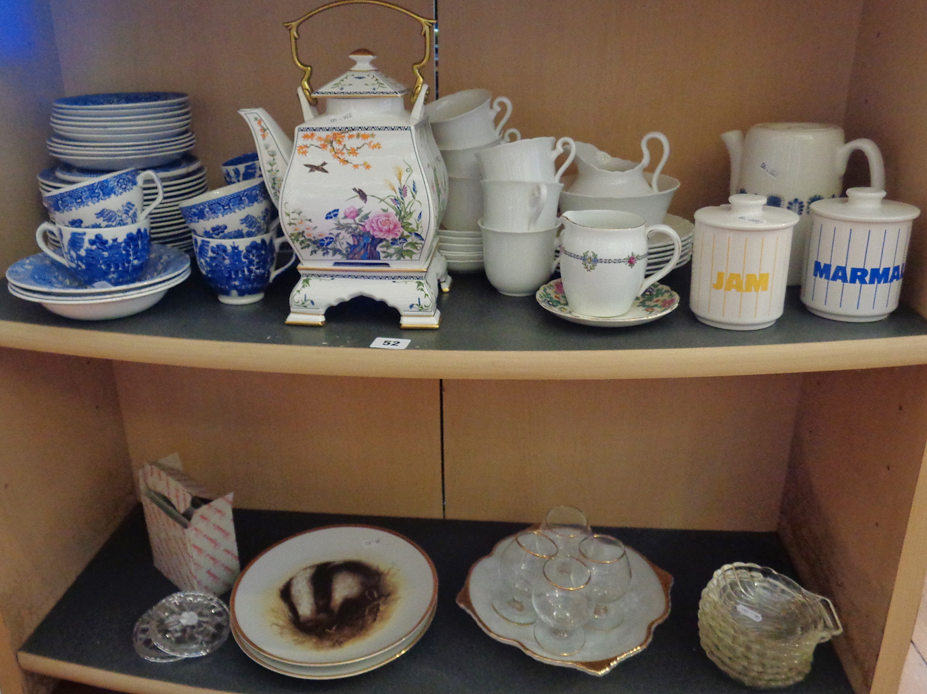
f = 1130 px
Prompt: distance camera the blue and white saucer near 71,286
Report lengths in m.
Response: 1.208 m

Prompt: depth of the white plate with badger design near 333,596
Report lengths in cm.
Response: 140.4 cm

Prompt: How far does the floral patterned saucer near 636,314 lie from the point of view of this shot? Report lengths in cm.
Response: 115.6 cm

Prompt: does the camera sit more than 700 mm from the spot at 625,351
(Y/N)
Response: Y

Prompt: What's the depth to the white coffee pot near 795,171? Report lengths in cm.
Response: 119.5 cm

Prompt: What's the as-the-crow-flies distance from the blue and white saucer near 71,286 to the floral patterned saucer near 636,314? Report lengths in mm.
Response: 597 mm

